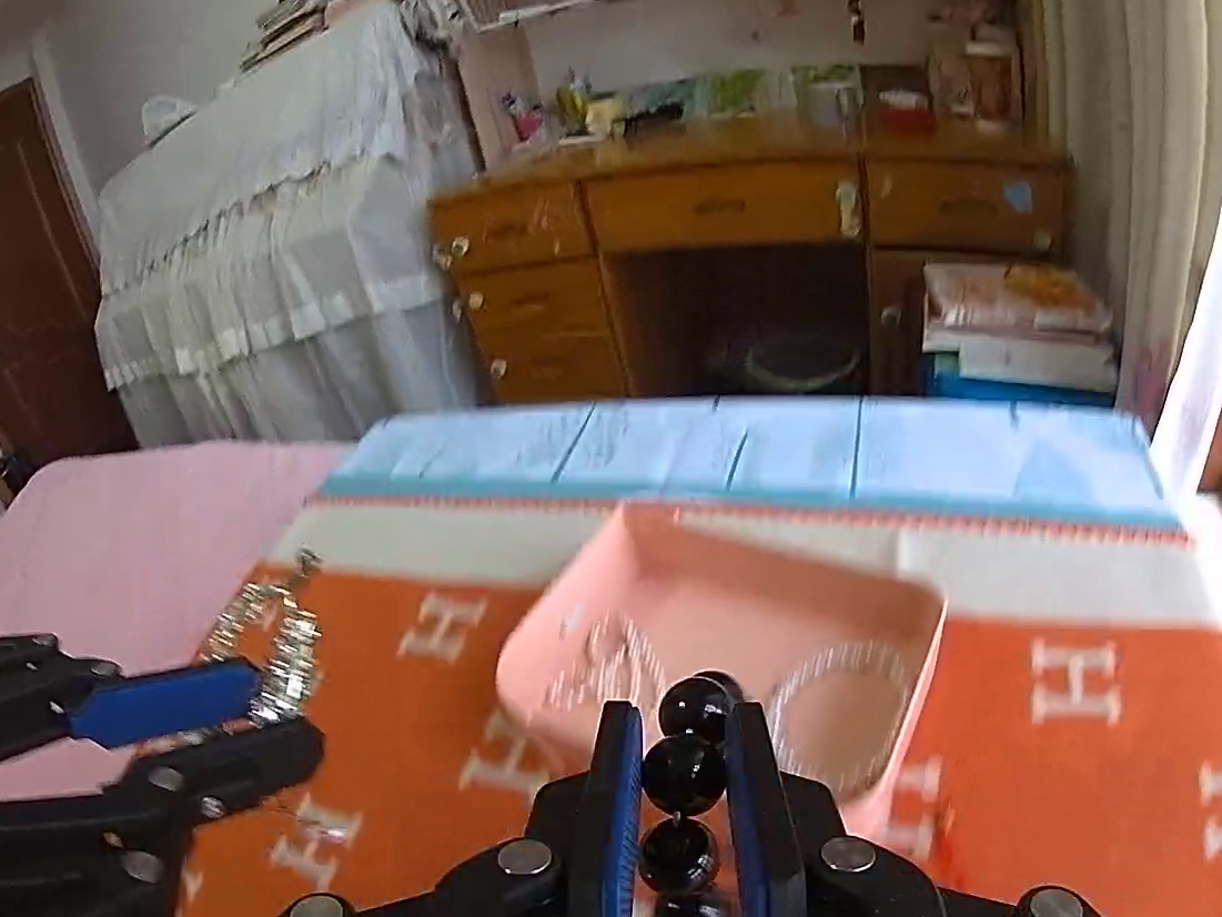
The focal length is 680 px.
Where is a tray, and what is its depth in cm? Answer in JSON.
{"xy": [916, 618], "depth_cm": 30.0}
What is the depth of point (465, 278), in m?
1.285
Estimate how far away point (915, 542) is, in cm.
37.1
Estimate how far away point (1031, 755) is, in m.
0.264
